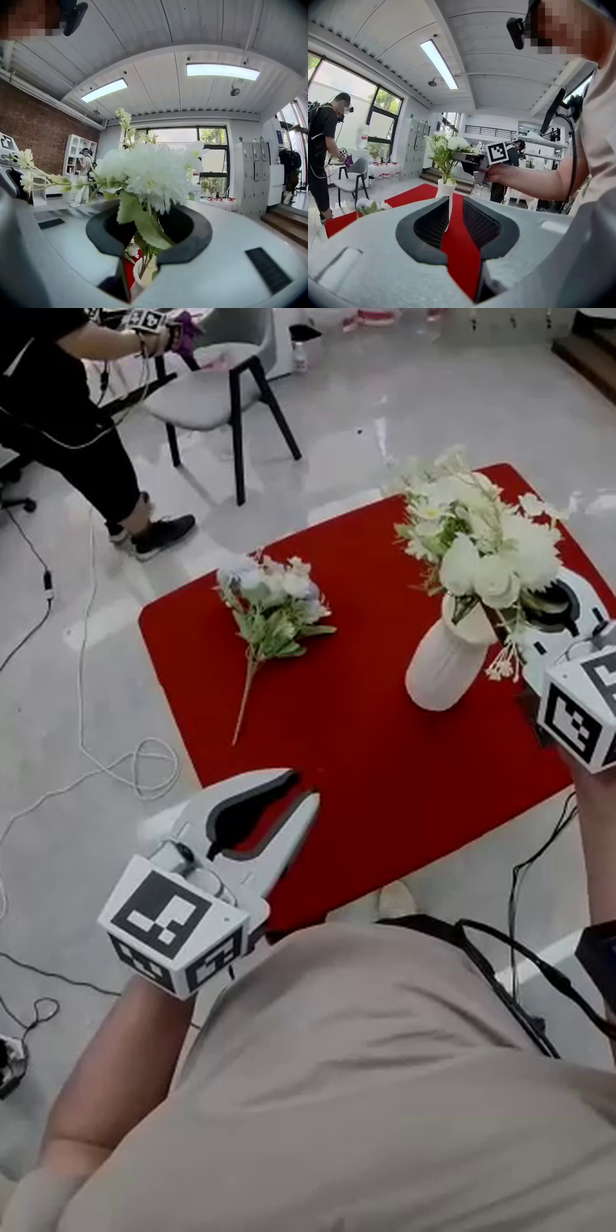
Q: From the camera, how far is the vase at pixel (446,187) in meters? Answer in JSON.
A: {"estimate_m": 0.32}
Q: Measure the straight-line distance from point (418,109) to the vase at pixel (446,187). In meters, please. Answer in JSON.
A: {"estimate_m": 3.57}
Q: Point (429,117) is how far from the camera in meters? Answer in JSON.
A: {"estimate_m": 3.68}
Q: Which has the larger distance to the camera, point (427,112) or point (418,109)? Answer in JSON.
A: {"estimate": "point (427,112)"}
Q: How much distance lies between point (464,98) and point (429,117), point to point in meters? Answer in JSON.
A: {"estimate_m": 1.76}
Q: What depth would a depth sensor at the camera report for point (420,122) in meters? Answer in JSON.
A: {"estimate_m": 2.66}
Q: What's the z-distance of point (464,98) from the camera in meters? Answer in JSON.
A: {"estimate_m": 2.79}
